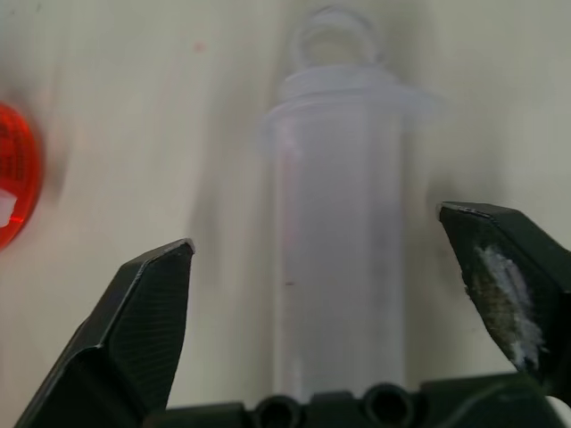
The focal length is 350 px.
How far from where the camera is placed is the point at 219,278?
11.9 centimetres

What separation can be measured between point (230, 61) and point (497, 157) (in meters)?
0.095

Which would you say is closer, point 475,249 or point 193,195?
point 475,249

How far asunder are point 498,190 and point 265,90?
8.2 centimetres

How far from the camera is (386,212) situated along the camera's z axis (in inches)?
3.90

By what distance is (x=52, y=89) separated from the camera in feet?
0.510

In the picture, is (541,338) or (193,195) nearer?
(541,338)

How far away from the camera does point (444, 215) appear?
0.306 ft

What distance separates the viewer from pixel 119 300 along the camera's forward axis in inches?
2.66

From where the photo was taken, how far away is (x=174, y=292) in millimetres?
86

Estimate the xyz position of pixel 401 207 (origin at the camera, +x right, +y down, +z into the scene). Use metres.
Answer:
(0.034, -0.002, 0.100)

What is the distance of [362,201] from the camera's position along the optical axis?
0.320ft

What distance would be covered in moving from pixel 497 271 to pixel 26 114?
0.189 m

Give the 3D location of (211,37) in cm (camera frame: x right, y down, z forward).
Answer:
(-2.6, -6.7, 13.3)

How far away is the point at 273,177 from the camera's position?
10.7 cm

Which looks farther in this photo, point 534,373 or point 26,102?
point 26,102

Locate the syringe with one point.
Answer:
(334, 268)
